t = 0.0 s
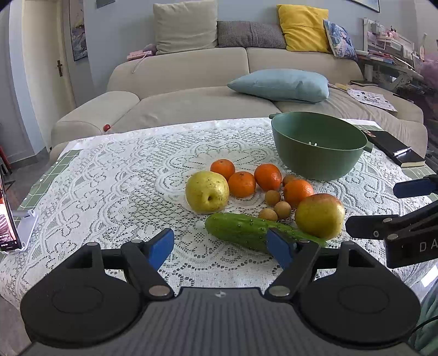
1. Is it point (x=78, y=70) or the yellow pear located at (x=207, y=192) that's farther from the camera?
point (x=78, y=70)
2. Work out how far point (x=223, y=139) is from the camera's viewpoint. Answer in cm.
51 cm
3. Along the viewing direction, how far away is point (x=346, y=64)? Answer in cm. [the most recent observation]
117 cm
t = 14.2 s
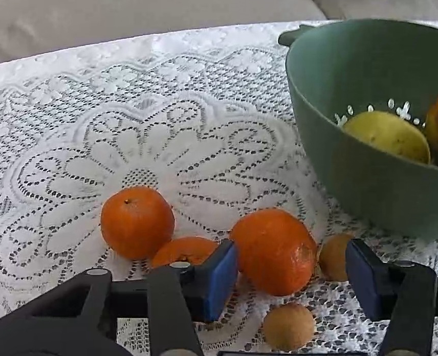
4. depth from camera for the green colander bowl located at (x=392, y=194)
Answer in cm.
17 cm
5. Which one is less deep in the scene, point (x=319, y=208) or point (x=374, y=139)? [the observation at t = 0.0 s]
point (x=319, y=208)
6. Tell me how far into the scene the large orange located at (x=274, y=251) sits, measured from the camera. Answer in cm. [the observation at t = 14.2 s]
18 cm
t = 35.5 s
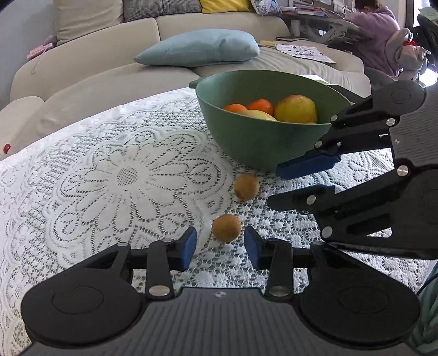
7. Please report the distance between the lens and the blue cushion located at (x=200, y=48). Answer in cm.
59 cm
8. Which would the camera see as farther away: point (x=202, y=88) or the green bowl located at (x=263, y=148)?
point (x=202, y=88)
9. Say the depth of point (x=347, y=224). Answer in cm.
9 cm
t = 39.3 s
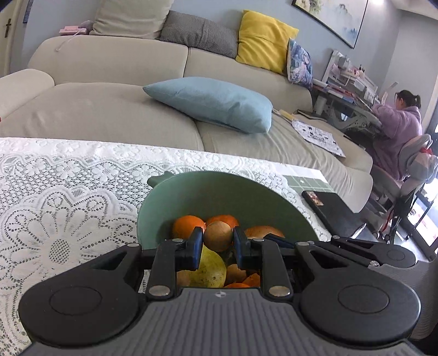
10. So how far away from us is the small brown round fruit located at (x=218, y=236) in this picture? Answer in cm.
15 cm
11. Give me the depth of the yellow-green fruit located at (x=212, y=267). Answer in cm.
17 cm
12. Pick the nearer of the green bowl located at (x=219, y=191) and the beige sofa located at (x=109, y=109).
the green bowl
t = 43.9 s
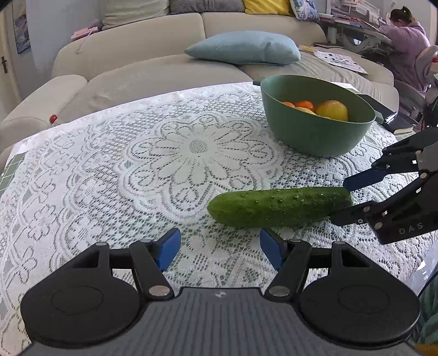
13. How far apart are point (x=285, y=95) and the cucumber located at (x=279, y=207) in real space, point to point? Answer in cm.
26 cm
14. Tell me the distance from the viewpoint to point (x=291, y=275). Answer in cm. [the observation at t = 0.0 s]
7 cm
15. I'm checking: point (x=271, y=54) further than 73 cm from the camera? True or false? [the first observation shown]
true
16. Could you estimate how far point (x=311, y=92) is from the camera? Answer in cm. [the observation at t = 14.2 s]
26 cm
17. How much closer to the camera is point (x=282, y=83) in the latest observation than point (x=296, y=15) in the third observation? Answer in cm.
75 cm
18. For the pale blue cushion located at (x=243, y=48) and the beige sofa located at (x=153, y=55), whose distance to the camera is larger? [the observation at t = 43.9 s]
the beige sofa
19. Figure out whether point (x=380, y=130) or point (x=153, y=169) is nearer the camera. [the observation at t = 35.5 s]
point (x=380, y=130)
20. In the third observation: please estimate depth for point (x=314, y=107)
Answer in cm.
25 cm
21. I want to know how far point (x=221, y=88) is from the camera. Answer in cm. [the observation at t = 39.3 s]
66 cm
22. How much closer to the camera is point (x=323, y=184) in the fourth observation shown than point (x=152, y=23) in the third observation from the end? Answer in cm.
29 cm
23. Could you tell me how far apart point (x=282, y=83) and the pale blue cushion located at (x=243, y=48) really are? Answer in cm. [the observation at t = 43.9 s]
45 cm
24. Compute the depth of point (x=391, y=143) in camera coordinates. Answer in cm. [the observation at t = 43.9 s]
32 cm
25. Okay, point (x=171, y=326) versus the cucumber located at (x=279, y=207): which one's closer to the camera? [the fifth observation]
point (x=171, y=326)
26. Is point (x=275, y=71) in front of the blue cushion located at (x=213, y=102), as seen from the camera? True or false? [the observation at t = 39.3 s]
false
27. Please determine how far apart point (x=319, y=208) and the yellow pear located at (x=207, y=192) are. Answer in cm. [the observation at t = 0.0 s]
14 cm
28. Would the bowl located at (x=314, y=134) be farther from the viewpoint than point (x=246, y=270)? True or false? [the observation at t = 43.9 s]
true
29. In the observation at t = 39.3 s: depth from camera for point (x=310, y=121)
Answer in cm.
117 cm
